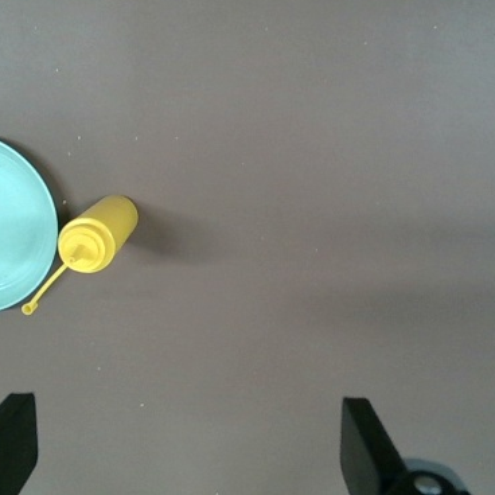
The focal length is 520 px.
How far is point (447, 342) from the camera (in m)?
0.599
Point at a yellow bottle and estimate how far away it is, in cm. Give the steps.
Location: (92, 237)
Opposite edges: (60, 233), (88, 272)
Size in pixels = √((88 − 60)² + (272 − 233)²) = 48 px
Real size ≈ 4.0 cm
Depth = focal length × real size / size in pixels = 520 × 4.0 / 48 = 43.3 cm
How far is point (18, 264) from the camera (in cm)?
57.2
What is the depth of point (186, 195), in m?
0.564
